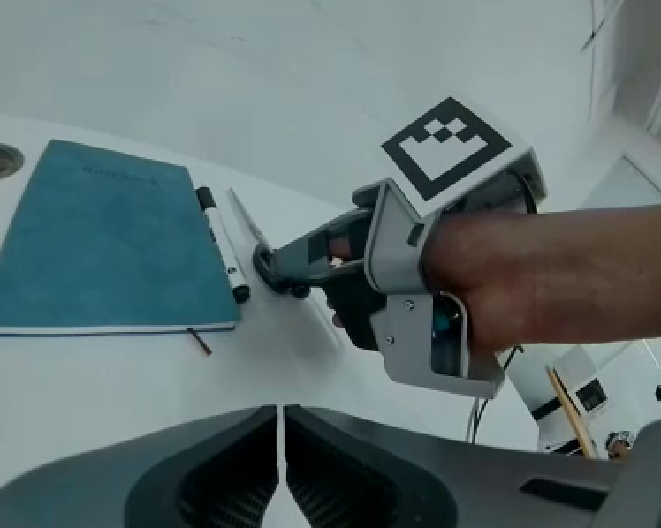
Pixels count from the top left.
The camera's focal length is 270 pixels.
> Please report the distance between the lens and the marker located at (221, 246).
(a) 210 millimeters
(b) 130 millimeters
a
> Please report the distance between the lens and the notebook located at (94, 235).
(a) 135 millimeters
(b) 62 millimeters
a
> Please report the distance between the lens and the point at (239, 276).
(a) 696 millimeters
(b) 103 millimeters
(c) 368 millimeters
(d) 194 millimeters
d
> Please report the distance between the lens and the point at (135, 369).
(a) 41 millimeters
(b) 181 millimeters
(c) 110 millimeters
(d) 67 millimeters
c
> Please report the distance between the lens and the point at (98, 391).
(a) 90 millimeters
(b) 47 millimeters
a
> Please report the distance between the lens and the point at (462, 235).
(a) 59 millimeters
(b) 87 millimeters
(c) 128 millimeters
c
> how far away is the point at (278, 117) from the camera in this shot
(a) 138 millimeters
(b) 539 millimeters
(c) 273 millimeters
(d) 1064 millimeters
b
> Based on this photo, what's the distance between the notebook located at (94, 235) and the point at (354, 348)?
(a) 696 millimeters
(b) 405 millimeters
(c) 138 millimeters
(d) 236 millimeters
d
